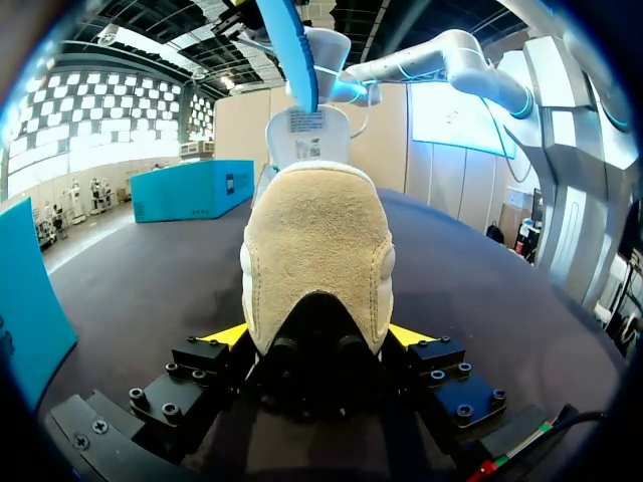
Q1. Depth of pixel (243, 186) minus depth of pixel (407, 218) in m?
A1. Roughly 0.155 meters

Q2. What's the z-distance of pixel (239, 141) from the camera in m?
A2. Roughly 2.326 meters

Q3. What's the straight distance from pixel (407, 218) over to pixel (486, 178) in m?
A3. Roughly 2.474 meters

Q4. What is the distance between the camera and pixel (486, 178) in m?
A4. Roughly 1.934 meters

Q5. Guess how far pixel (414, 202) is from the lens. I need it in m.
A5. Roughly 0.714 meters

